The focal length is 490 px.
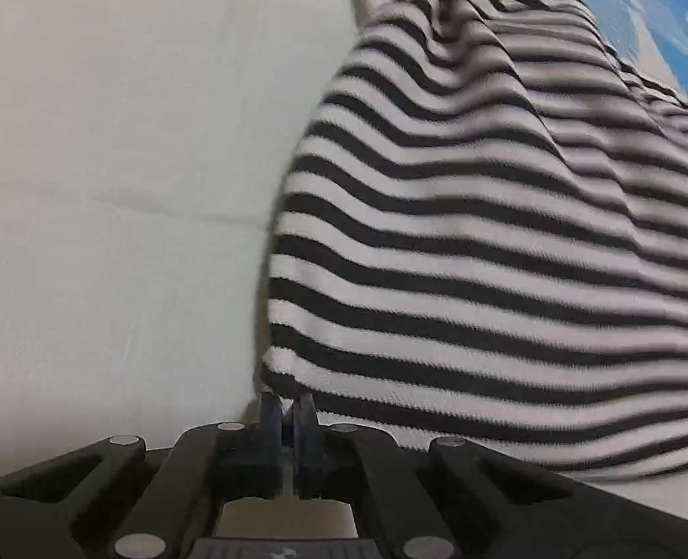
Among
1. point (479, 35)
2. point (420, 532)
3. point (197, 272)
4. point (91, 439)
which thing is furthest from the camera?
point (479, 35)

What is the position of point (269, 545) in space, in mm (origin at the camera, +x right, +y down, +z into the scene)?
(-9, 36, 59)

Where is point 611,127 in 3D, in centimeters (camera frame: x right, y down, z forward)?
(13.9, -7.7, 21.7)

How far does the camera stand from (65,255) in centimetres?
16.2

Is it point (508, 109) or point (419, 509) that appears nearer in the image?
point (419, 509)

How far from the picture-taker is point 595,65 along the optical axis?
0.723 ft

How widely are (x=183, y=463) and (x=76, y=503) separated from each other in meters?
0.024

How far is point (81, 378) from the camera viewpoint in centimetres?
15.2

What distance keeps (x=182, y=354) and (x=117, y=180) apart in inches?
2.94

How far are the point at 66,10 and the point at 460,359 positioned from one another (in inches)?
9.65

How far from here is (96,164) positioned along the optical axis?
176 mm

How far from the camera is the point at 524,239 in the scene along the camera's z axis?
18.8 cm

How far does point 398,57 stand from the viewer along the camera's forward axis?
0.206 m

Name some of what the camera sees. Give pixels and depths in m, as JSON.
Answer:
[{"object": "bed", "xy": [3, 254], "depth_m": 0.153}]

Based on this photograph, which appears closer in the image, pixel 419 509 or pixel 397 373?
pixel 419 509

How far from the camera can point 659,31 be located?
1.418 feet

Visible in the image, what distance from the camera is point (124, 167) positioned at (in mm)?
179

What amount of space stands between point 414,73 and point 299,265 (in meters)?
0.108
